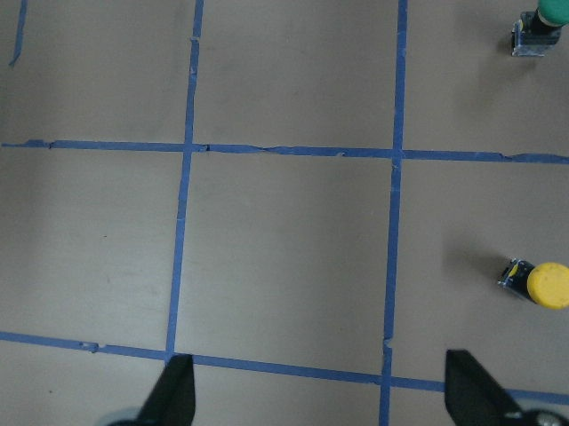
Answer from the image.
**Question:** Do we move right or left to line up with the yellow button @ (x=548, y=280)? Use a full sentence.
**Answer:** Relative to the end effector, the yellow button @ (x=548, y=280) falls on the right.

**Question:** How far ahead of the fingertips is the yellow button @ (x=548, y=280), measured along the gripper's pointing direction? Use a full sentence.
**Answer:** The fingertips would draw level with the yellow button @ (x=548, y=280) after a forward move of 18.0 centimetres.

